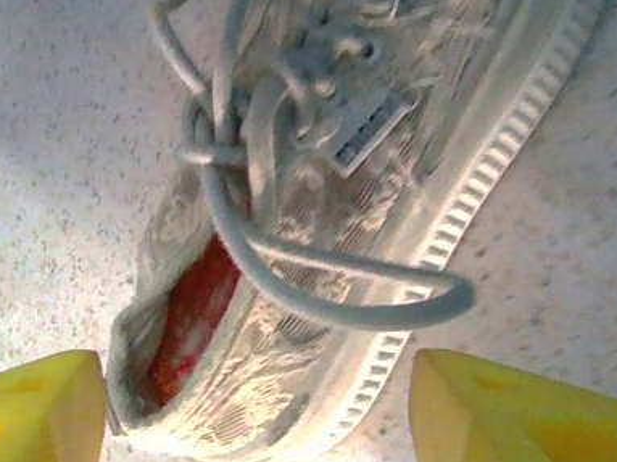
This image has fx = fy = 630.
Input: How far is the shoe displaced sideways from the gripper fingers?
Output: 4.2 centimeters right
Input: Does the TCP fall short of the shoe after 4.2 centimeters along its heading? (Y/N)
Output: Y
